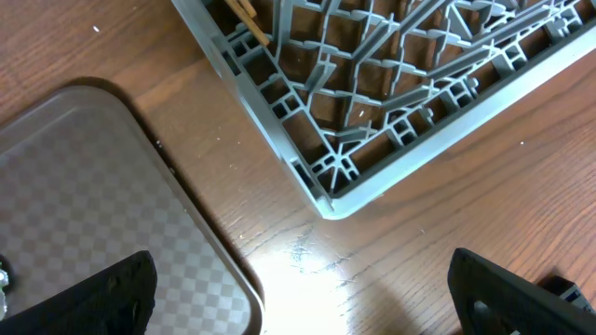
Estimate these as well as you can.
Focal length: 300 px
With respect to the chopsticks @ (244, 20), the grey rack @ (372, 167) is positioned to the right in the frame.
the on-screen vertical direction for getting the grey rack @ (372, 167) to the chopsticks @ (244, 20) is up
